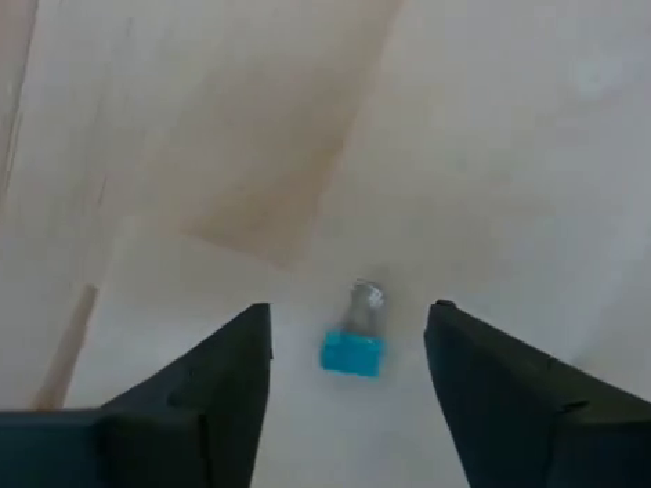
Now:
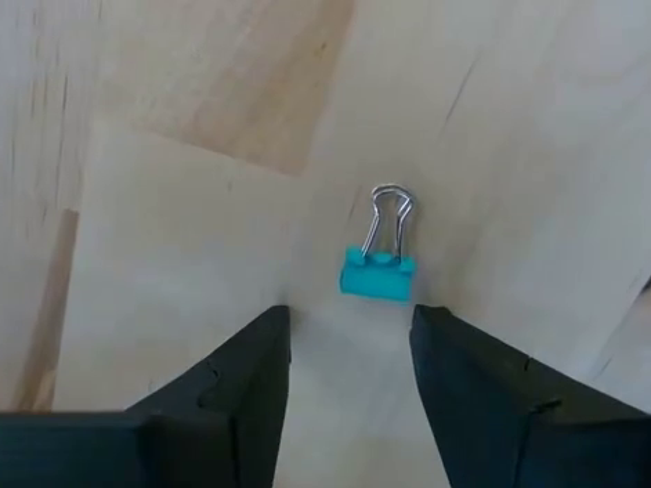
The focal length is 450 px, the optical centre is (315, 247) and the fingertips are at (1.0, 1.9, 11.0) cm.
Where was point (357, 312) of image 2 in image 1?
[333, 386]
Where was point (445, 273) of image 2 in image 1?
[408, 355]
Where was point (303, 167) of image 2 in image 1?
[292, 262]
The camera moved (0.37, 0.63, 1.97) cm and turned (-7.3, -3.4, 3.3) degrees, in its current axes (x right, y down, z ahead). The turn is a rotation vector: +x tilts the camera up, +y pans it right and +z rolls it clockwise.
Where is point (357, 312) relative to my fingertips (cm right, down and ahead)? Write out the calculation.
Same point in image 1: (333, 386)
Lens distortion: small
Without the rotation = (333, 386) rotated by (7.3, 3.4, -3.3) degrees = (365, 324)
Disparity in y = 324 - 312 = 12 px
Pixels from centre = 324 - 247 = 77 px
Depth = (focal length × move down - pixels from centre × move ahead) / disparity = (450 × 0.63 - 77 × 1.97) / 12 = (283.5 - 151.69) / 12 = 131.81 / 12 = 11.0 cm
Right of the camera = (x - centre x) × depth / focal length = (357 - 315) × 11.0 / 450 = 1.0 cm
Down from the camera = (y - centre y) × depth / focal length = (312 - 247) × 11.0 / 450 = 1.6 cm
Offset = (right, down, depth) - fingertips = (1.0, 1.6, 11.0) - (1.0, 1.9, 11.0) = (0.0, -0.3, 0.0) cm
Between the fingers? yes
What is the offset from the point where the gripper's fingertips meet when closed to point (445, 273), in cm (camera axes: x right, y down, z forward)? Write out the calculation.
Same point in image 1: (408, 355)
Lens distortion: small
Without the rotation = (408, 355) rotated by (7.3, 3.4, -3.3) degrees = (438, 291)
Disparity in y = 291 - 273 = 18 px
Pixels from centre = 291 - 247 = 44 px
Depth = (focal length × move down - pixels from centre × move ahead) / disparity = (450 × 0.63 - 44 × 1.97) / 18 = (283.5 - 86.68) / 18 = 196.82 / 18 = 10.9 cm
Right of the camera = (x - centre x) × depth / focal length = (445 - 315) × 10.9 / 450 = 3.1 cm
Down from the camera = (y - centre y) × depth / focal length = (273 - 247) × 10.9 / 450 = 0.6 cm
Offset = (right, down, depth) - fingertips = (3.1, 0.6, 10.9) - (1.0, 1.9, 11.0) = (2.1, -1.3, -0.1) cm
Between the fingers? maybe
